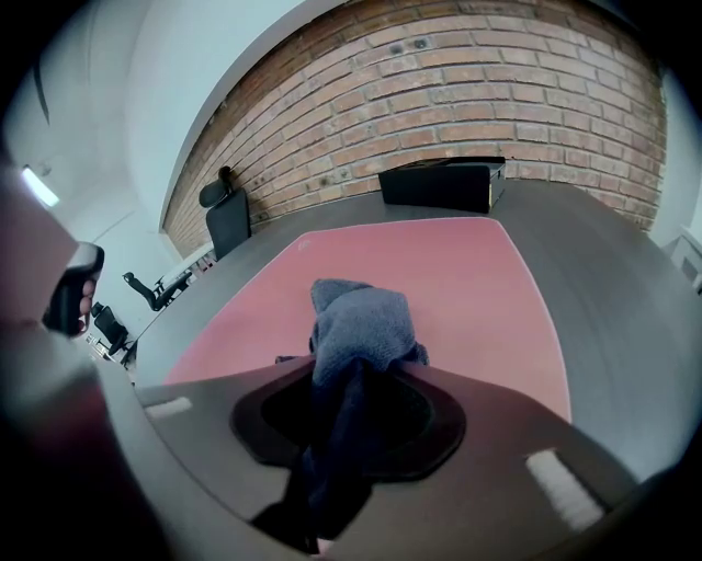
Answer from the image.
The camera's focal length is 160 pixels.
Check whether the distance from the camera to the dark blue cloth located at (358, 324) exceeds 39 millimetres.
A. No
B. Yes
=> B
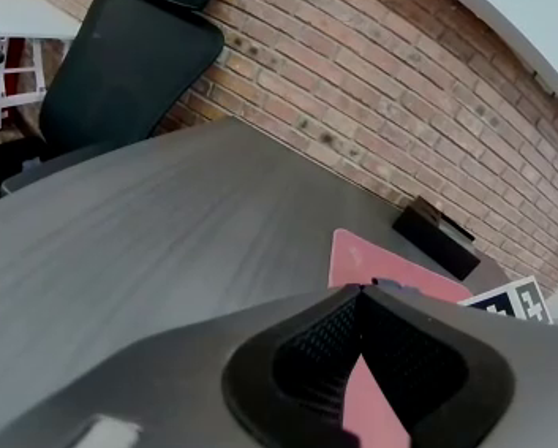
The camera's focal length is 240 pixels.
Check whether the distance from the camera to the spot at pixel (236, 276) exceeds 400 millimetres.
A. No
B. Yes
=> A
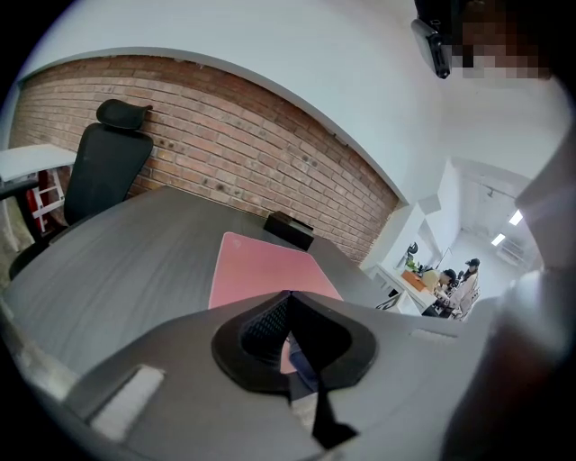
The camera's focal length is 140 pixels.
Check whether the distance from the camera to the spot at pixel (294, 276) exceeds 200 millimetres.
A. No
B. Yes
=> B
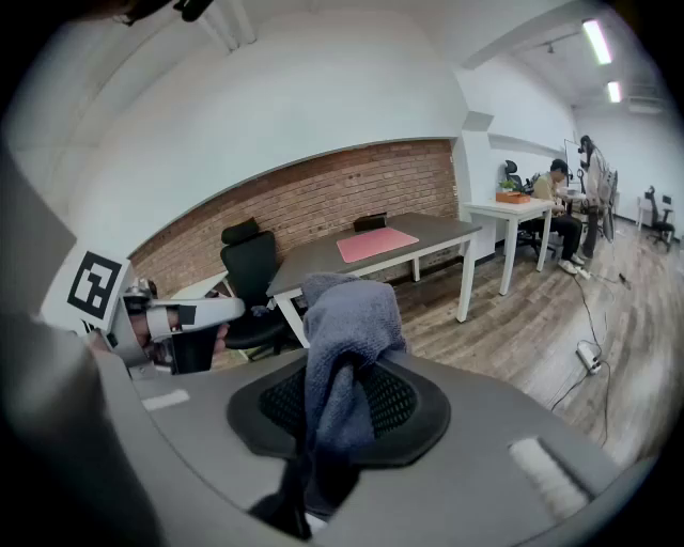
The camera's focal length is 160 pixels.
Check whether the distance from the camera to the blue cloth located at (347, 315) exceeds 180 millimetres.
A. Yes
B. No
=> B
